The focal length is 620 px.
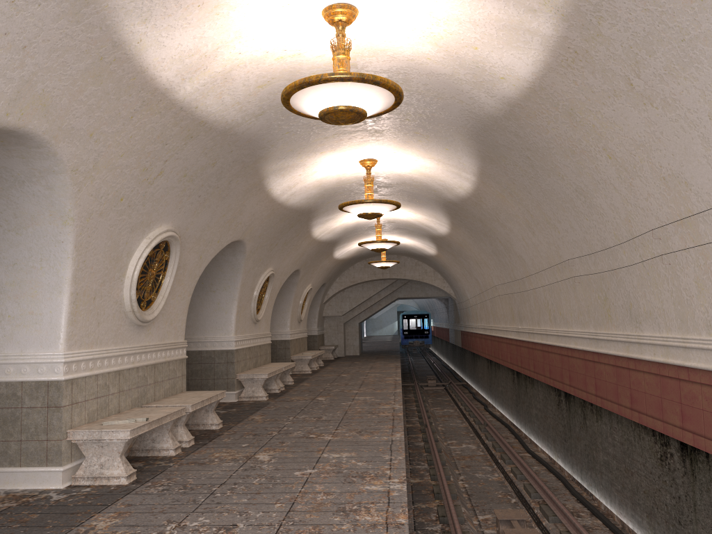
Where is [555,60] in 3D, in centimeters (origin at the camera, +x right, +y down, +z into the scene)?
(159, -165, 493)

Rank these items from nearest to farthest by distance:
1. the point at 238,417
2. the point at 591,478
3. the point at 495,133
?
the point at 495,133
the point at 591,478
the point at 238,417

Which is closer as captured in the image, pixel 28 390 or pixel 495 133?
pixel 28 390

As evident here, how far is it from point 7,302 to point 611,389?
6537mm

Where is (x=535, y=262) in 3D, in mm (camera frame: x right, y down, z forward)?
(2895, -73, 9930)

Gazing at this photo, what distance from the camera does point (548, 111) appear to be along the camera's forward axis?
5785mm

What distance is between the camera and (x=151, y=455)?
6899 millimetres

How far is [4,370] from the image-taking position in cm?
574

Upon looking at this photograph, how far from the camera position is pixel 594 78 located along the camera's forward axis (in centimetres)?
477

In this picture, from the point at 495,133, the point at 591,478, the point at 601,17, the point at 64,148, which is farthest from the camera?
the point at 591,478

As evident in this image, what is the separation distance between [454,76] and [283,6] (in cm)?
198

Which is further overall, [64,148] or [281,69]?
[281,69]

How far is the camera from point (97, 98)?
189 inches

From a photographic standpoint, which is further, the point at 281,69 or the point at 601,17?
the point at 281,69

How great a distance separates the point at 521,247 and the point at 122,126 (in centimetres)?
700

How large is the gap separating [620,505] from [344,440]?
339cm

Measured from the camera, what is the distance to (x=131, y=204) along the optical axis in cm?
631

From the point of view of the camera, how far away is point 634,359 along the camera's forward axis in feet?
21.4

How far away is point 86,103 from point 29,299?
6.92 feet

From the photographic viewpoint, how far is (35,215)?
5.45 m

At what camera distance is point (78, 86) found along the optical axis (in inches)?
178

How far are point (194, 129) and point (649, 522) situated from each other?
628 cm

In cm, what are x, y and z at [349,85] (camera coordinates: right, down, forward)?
(-5, -138, 469)
